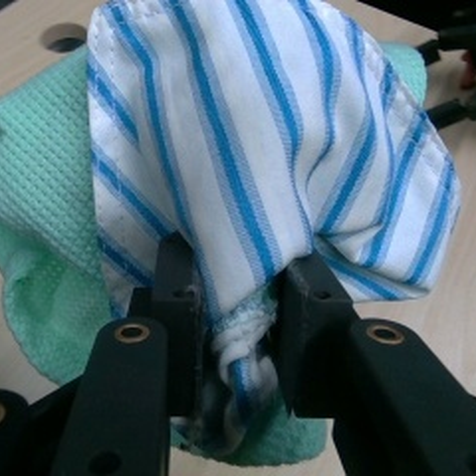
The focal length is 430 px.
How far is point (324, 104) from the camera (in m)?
0.09
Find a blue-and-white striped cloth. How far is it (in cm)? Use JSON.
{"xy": [268, 149], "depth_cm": 8.5}
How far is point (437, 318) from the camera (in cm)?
30.7
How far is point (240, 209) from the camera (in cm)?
8.6
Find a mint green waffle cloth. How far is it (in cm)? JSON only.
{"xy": [14, 175], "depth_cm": 9.9}
